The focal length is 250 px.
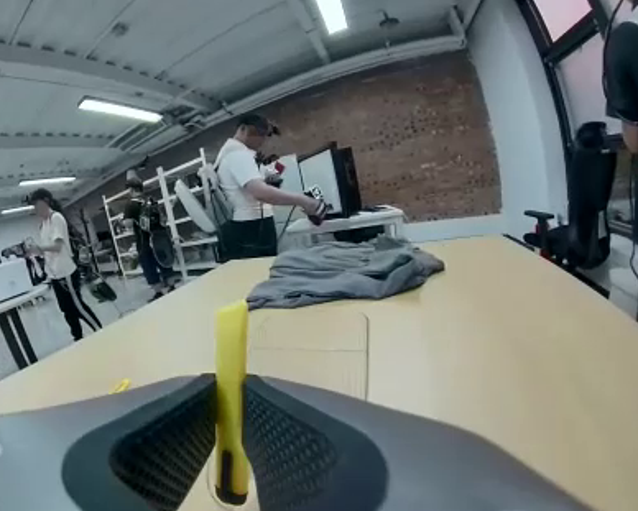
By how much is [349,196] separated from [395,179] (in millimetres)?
2193

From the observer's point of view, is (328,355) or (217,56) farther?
(217,56)

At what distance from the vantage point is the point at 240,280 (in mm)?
726

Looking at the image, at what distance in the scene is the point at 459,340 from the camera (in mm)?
334

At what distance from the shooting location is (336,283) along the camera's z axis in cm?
53.9

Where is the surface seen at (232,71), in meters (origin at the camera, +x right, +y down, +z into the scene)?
(-1.031, -2.614, 2.886)

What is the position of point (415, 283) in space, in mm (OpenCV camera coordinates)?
(194, 54, 514)

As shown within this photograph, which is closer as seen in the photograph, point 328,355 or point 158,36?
point 328,355

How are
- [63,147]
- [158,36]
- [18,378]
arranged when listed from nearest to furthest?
[18,378], [158,36], [63,147]

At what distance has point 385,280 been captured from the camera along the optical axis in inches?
20.28

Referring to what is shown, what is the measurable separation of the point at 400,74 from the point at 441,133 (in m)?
0.962

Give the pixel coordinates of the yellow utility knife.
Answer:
[232, 342]

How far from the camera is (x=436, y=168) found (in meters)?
3.345

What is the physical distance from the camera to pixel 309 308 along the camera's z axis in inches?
19.31

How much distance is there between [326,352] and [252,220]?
1.443 metres

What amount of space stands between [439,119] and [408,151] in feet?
2.015

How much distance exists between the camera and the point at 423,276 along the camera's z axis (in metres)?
0.534

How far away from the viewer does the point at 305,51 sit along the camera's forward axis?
291.8 centimetres
